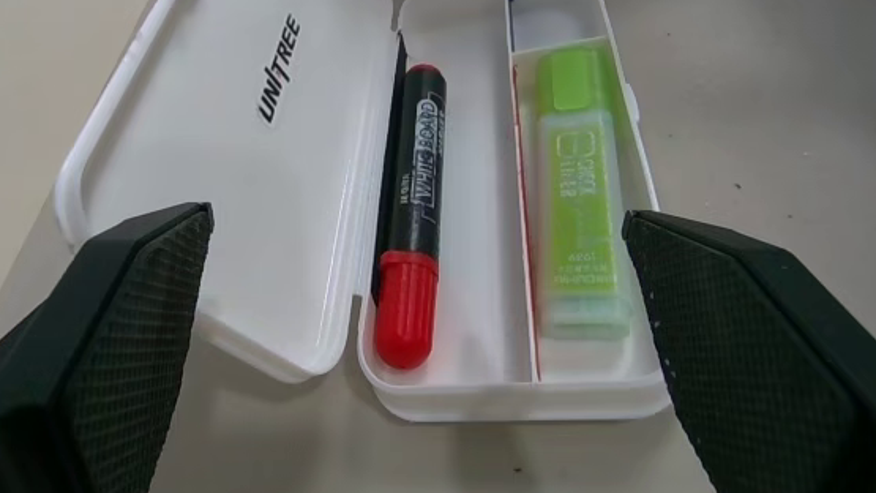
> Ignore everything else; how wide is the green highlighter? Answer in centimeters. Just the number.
2.1
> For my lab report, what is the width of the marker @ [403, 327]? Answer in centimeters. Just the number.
1.4
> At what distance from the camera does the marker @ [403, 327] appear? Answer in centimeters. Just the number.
16.7
